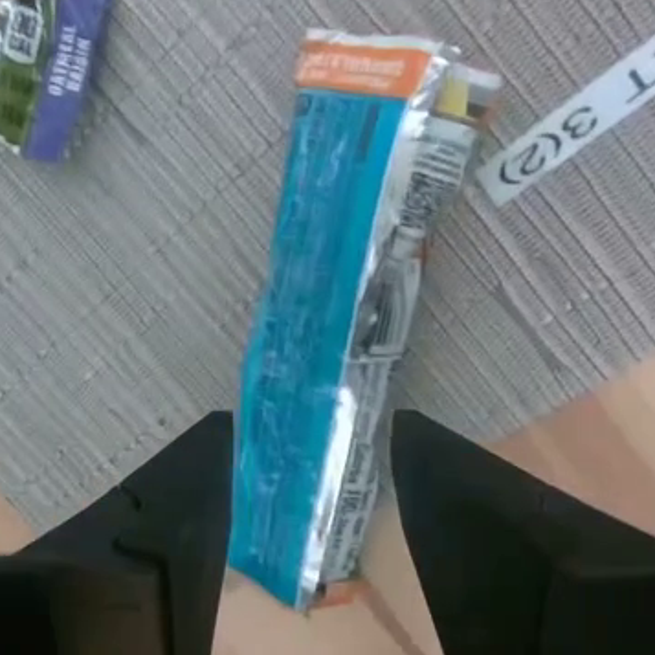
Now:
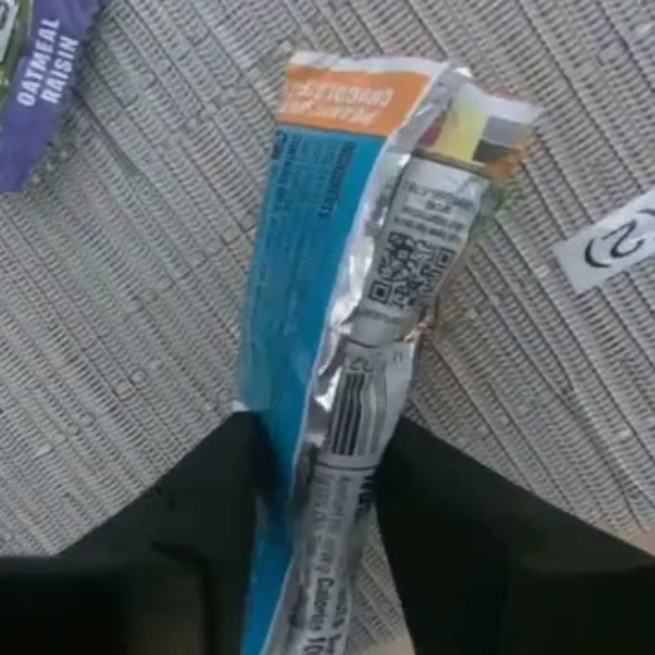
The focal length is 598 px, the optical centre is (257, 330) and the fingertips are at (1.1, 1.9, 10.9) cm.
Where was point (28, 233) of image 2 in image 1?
[64, 198]
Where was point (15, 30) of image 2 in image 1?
[43, 37]
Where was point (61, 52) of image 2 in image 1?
[78, 50]
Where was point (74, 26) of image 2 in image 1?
[87, 29]
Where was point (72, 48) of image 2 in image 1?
[86, 47]
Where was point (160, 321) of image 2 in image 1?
[173, 260]
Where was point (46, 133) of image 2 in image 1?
[73, 115]
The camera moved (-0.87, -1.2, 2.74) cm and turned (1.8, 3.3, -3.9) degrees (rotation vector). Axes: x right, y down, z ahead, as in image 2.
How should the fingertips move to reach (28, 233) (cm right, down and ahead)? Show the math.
Match in image 1: (64, 198)
Lens distortion: small
Without the rotation = (64, 198) rotated by (-1.8, -3.3, 3.9) degrees = (36, 201)
Shift in y = 201 - 233 = -32 px
Pixels from centre = 201 - 330 = -129 px
Depth = (focal length * move down - pixels from centre * move ahead) / shift = (598 * (-1.2) - (-129) * 2.74) / (-32) = (-717.6 - (-353.46)) / (-32) = -364.14 / (-32) = 11.4 cm
Right of the camera = (x - centre x) * depth / focal length = (28 - 257) * 11.4 / 598 = -4.4 cm
Down from the camera = (y - centre y) * depth / focal length = (233 - 330) * 11.4 / 598 = -1.8 cm
Offset = (right, down, depth) - fingertips = (-4.4, -1.8, 11.4) - (1.1, 1.9, 10.9) = (-5.5, -3.7, 0.5) cm
Would closing now pinch that exact spot? no
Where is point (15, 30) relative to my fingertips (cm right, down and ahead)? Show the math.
Match in image 1: (43, 37)
Lens distortion: small
Without the rotation = (43, 37) rotated by (-1.8, -3.3, 3.9) degrees = (27, 39)
Shift in x = 27 - 15 = 12 px
Pixels from centre = 27 - 257 = -230 px
Depth = (focal length * move right - pixels from centre * move ahead) / shift = (598 * (-0.87) - (-230) * 2.74) / 12 = (-520.26 - (-630.2)) / 12 = 109.94 / 12 = 9.2 cm
Right of the camera = (x - centre x) * depth / focal length = (15 - 257) * 9.2 / 598 = -3.7 cm
Down from the camera = (y - centre y) * depth / focal length = (30 - 330) * 9.2 / 598 = -4.6 cm
Offset = (right, down, depth) - fingertips = (-3.7, -4.6, 9.2) - (1.1, 1.9, 10.9) = (-4.8, -6.5, -1.7) cm
Would closing now pinch that exact spot? no
